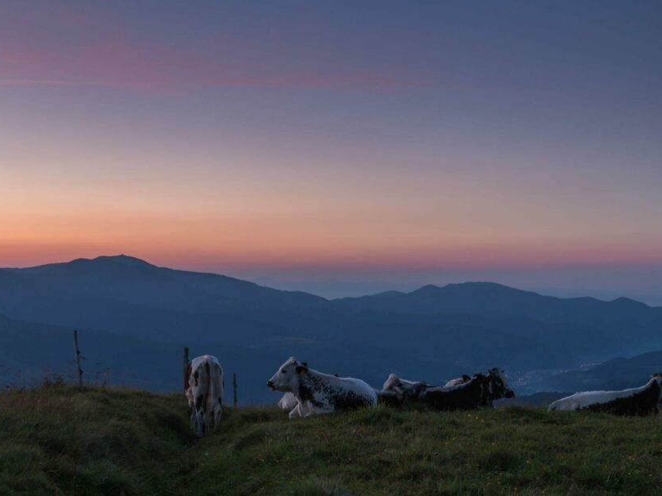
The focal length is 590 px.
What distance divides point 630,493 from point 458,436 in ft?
13.3

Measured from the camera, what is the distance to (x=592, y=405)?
718 inches

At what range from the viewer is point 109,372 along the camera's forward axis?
20590 millimetres

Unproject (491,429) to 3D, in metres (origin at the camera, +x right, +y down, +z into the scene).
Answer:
(3.58, 4.07, 13.27)

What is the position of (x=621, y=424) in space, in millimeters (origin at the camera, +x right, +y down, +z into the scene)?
(6800, 4160, 14015)

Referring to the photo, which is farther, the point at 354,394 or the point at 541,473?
the point at 354,394

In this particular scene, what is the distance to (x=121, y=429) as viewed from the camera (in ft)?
45.5

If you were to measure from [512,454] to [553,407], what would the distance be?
9046 millimetres

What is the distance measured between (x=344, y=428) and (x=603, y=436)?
5.66 meters

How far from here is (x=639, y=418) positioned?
1548 centimetres

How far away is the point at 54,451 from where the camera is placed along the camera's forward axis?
10.5 metres

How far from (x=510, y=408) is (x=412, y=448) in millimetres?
6261

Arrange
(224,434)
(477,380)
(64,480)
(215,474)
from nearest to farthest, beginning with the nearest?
(64,480) < (215,474) < (224,434) < (477,380)

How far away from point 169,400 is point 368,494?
1258cm

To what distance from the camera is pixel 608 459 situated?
1068 centimetres

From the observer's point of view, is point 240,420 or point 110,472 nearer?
point 110,472

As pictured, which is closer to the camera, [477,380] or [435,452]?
[435,452]

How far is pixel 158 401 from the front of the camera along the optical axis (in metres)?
19.2

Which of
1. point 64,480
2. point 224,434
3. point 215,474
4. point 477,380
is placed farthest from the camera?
point 477,380

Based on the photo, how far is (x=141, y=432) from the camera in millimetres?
14681

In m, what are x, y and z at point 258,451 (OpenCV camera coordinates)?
(-1.53, 4.29, 12.41)

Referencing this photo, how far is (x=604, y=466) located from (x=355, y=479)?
422 centimetres

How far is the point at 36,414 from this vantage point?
1207 cm
